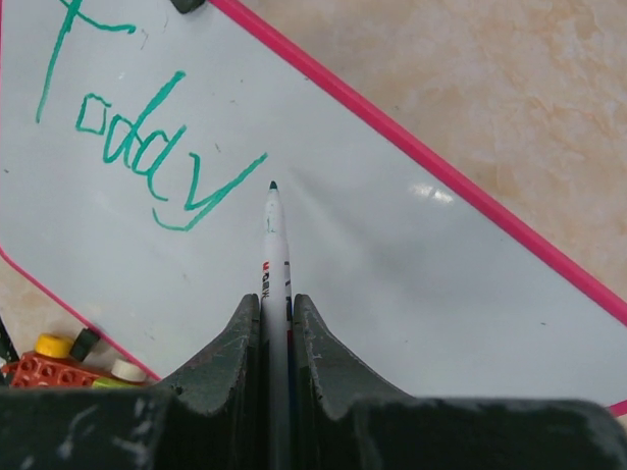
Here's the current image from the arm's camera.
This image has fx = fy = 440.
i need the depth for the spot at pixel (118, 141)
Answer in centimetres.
Around 22.7 cm.
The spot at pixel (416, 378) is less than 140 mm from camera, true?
No.
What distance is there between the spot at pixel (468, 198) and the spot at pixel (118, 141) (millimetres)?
About 174 mm apart.
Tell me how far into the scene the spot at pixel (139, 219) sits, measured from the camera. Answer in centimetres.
It's roughly 25.2 cm from the lens.
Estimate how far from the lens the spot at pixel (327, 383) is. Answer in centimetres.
Close to 7.4 cm.
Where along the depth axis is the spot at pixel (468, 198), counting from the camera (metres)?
Roughly 0.176 m.
